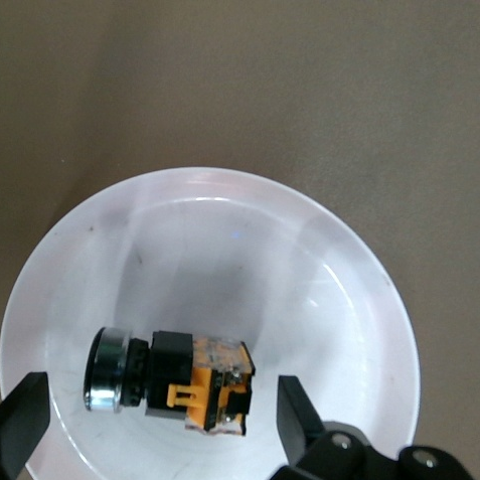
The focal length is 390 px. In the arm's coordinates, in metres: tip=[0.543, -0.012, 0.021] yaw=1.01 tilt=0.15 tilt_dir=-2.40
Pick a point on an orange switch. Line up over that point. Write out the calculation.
Orange switch: at (170, 382)
Going straight down, the gripper lands at: (167, 384)
Gap right in the image ≈ 0.004 m
Gap up in the image ≈ 0.005 m
Image right, in the arm's axes = (cos(yaw), sin(yaw)) = (cos(1.01), sin(1.01)) = (0.532, 0.847)
Image up, in the arm's axes = (-sin(yaw), cos(yaw)) = (-0.847, 0.532)
Move = gap right × image right + gap up × image up = 0.004 × (0.532, 0.847) + 0.005 × (-0.847, 0.532) = (-0.002, 0.006) m
New position = tip + move = (0.543, -0.012) + (-0.002, 0.006) = (0.541, -0.006) m
Length of the move = √((-0.002)² + 0.006²) = 0.006 m
Lined up before moving (within 0.02 m)? 0.006 < 0.02, so yes
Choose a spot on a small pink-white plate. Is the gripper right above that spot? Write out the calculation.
Small pink-white plate: at (321, 282)
Going straight down, the gripper lands at: (167, 384)
Gap right in the image ≈ 0.067 m
Gap up in the image ≈ 0.041 m
Image right, in the arm's axes = (cos(yaw), sin(yaw)) = (cos(1.01), sin(1.01)) = (0.532, 0.847)
Image up, in the arm's axes = (-sin(yaw), cos(yaw)) = (-0.847, 0.532)
Move = gap right × image right + gap up × image up = 0.067 × (0.532, 0.847) + 0.041 × (-0.847, 0.532) = (0.001, 0.079) m
New position = tip + move = (0.543, -0.012) + (0.001, 0.079) = (0.544, 0.067) m
Length of the move = √(0.001² + 0.079²) = 0.079 m
Lined up (within 0.02 m)? 0.079 ≥ 0.02, so no
